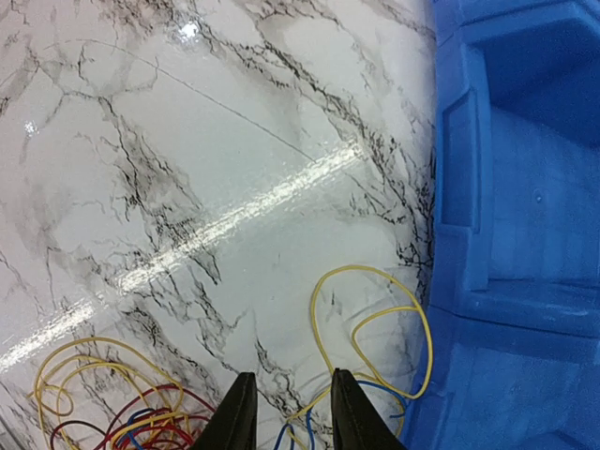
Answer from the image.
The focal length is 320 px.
> Should the end effector go left or right so it's aligned with the blue bin located at column 513, row 313?
Right.
